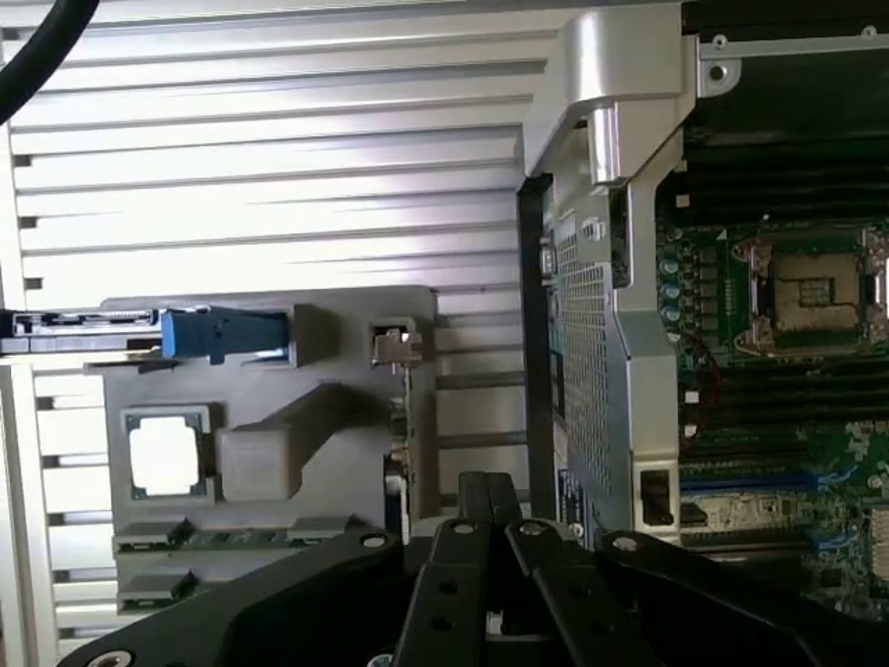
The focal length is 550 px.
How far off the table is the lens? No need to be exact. about 36 centimetres
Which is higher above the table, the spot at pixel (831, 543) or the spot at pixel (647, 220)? the spot at pixel (647, 220)
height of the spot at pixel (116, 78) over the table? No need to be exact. about 0 centimetres
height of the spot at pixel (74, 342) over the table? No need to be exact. about 16 centimetres
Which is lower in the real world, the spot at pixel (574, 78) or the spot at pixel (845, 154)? the spot at pixel (845, 154)
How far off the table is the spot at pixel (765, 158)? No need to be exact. about 2 centimetres
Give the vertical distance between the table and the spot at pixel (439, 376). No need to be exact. about 0 centimetres
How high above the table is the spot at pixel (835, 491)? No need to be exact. about 2 centimetres
